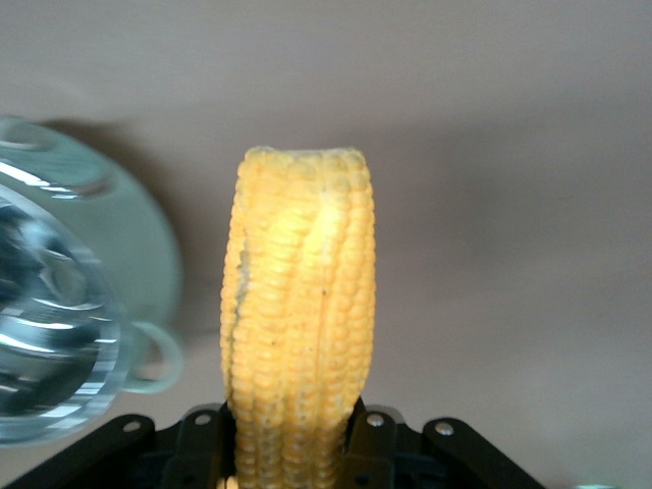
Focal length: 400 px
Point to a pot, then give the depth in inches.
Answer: [51, 335], 13.3 in
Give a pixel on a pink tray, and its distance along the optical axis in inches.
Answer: I can't spot any pink tray.
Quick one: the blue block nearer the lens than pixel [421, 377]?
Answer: I don't see a blue block.
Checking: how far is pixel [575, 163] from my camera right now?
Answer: About 14.8 in.
